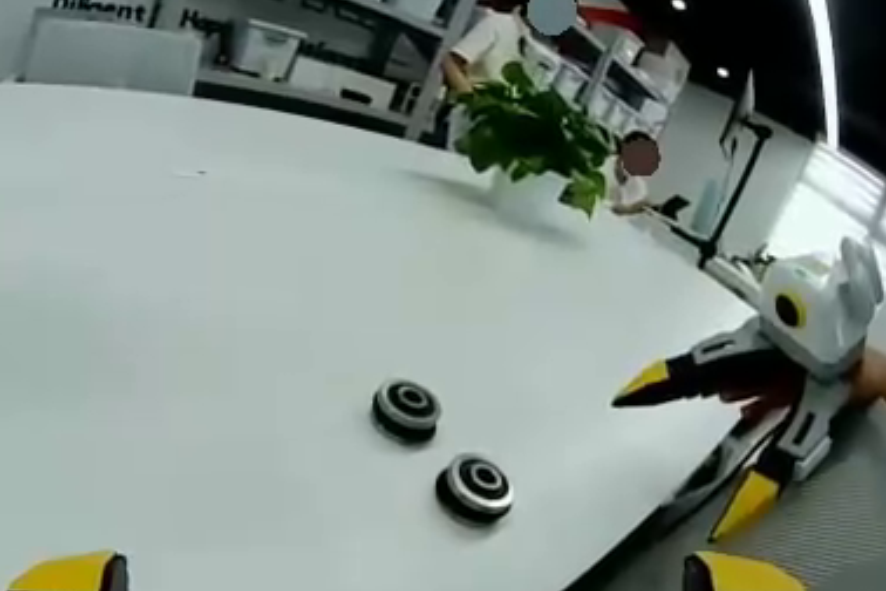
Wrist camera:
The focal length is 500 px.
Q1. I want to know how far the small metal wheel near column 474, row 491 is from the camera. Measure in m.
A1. Depth: 0.263m.

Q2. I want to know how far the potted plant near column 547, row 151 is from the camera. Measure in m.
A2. Depth: 0.883m.

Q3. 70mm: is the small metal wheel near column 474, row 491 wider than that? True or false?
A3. false

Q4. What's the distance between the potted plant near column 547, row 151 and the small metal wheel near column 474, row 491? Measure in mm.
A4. Around 787mm, point to point.

